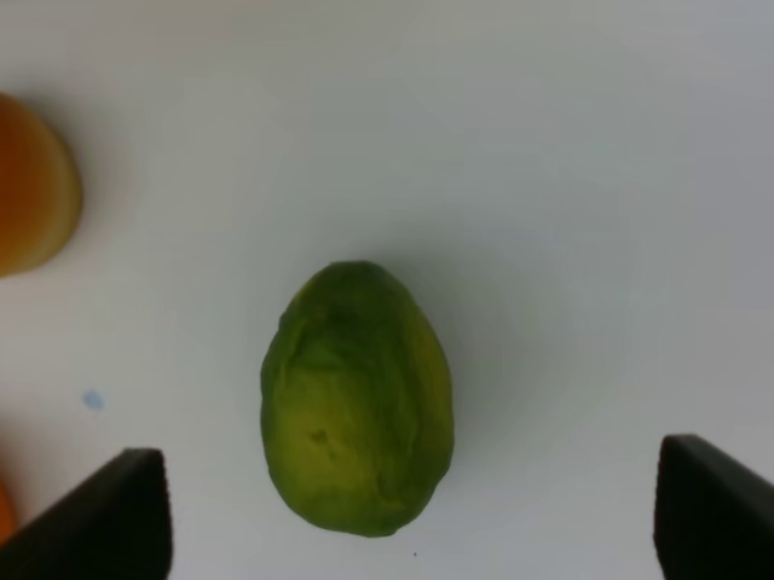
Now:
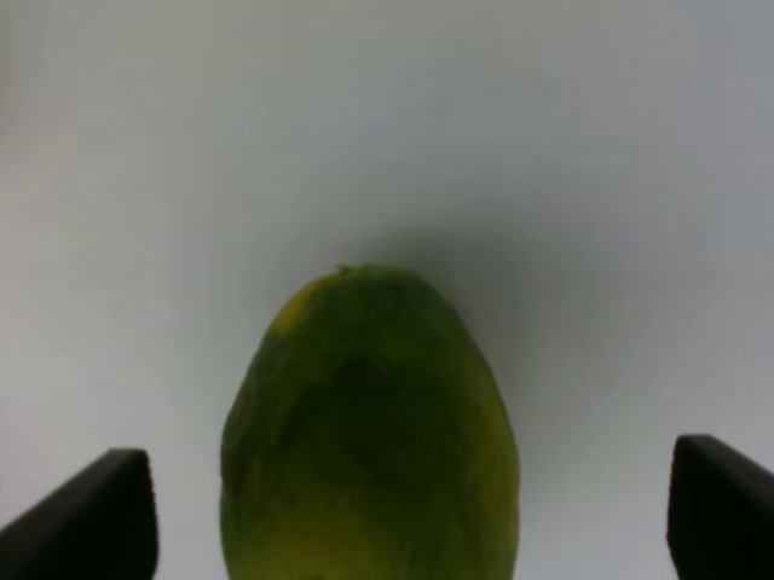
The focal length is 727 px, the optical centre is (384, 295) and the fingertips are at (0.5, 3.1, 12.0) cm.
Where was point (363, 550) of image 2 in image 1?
[346, 412]
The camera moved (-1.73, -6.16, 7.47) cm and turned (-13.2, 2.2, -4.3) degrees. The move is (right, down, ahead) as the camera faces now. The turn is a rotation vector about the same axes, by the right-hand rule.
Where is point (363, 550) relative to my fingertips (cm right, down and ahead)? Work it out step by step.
Same point in image 1: (346, 412)
Lens distortion: small
With the camera's turn undone = (346, 412) rotated by (13.2, -2.2, 4.3) degrees = (316, 239)
Parallax in y = 239 − 550 = -311 px
Pixels from centre = 239 − 295 = -56 px
Depth = (focal length × move down − pixels from centre × move ahead) ÷ parallax = (727 × (-6.16) − (-56) × 7.47) ÷ (-311) = (-4478.32 − (-418.32)) ÷ (-311) = -4060 ÷ (-311) = 13.1 cm
Right of the camera = (x − centre x) × depth ÷ focal length = (363 − 384) × 13.1 ÷ 727 = -0.4 cm
Down from the camera = (y − centre y) × depth ÷ focal length = (550 − 295) × 13.1 ÷ 727 = 4.6 cm
From the fingertips = (right, down, depth) − fingertips = (-0.4, 4.6, 13.1) − (0.5, 3.1, 12.0) = (-0.9, 1.5, 1.1) cm
Is that point where the fingertips would close? no
